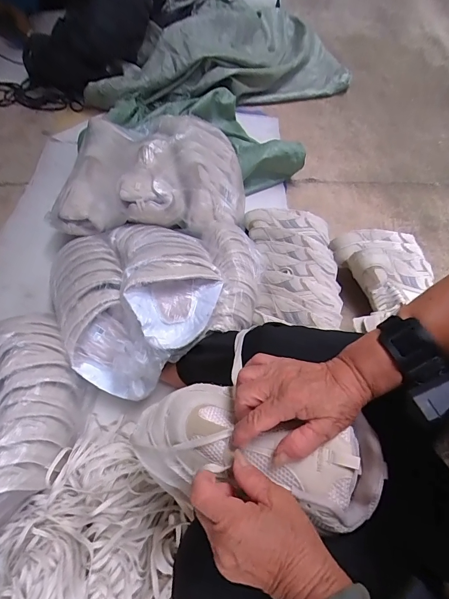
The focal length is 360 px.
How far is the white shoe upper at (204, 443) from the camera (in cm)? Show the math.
Opposite edges: (131, 443), (387, 473)
Actual size: about 26.1 cm
Apparent size = sqrt((387 - 131)^2 + (473 - 443)^2) = 258 px
Distance = focal length * actual size / apparent size = 360 * 26.1 / 258 = 36.4 cm
